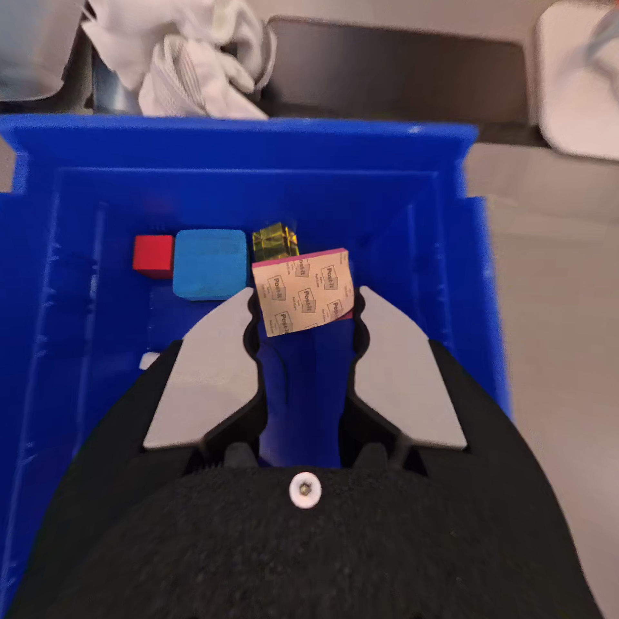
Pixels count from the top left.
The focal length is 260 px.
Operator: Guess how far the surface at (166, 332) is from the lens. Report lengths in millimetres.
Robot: about 197 mm
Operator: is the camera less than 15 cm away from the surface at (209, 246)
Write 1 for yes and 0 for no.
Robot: 0
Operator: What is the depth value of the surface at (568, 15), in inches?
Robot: about 10.3 in
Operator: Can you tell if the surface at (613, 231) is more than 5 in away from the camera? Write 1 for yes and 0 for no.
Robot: 1
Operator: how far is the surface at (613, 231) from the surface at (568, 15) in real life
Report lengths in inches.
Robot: about 8.9 in
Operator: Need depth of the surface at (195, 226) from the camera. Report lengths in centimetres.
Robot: about 18.8 cm
